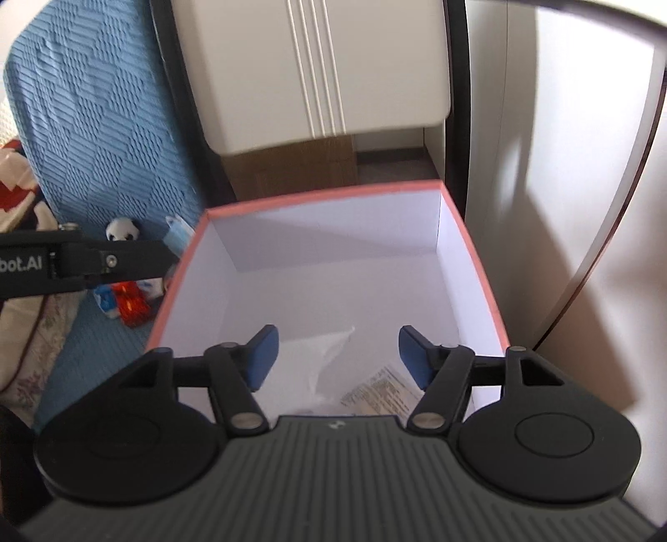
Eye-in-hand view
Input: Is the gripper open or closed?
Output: The gripper is open, with its two fingers apart.
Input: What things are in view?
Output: There is a white box with a pinkish rim, a clear plastic bag with a label, a blue quilted cover, a small panda figure, a shiny red item, and a white chair back.
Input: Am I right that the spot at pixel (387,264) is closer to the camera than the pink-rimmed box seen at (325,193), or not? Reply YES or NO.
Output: NO
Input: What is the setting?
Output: It looks like an indoor room, with a blue quilted cover on the left and white panels on the right.
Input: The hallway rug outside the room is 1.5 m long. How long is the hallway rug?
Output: The hallway rug is 1.5 m long.
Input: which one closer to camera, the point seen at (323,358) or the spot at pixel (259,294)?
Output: Looking at the point seen at (323,358) and the spot at pixel (259,294), the camera sits closer to the point seen at (323,358).
